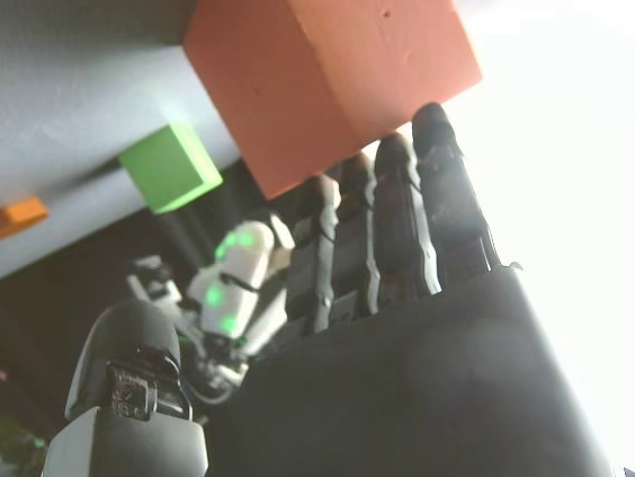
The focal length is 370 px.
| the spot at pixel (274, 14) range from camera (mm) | 164 |
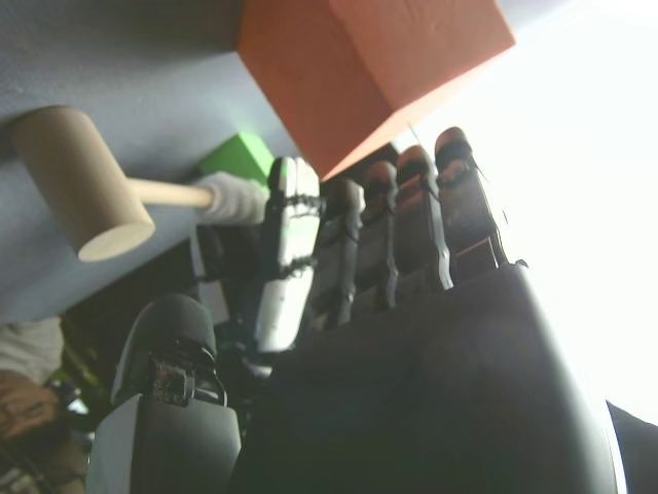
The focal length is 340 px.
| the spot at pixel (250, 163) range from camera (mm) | 379 |
